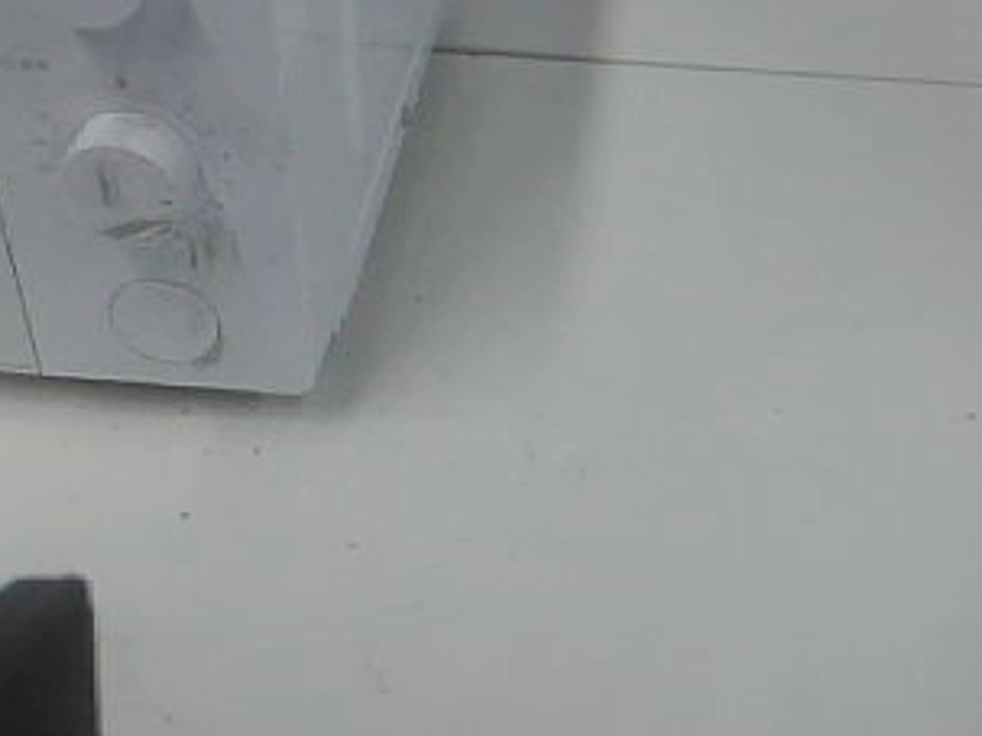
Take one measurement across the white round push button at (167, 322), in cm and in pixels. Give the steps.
Physical size ≈ 3.5 cm
Edge pixels: (111, 322), (218, 322)
Size in the image = 218 - 111 = 107 px
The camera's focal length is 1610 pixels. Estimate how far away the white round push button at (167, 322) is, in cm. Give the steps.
Distance = focal length * physical size / size in the image = 1610 * 3.5 / 107 = 52.7 cm
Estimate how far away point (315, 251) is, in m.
0.515
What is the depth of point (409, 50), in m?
0.650
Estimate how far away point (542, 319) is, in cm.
59.3
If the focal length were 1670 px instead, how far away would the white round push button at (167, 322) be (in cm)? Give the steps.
Distance = focal length * physical size / size in the image = 1670 * 3.5 / 107 = 54.6 cm
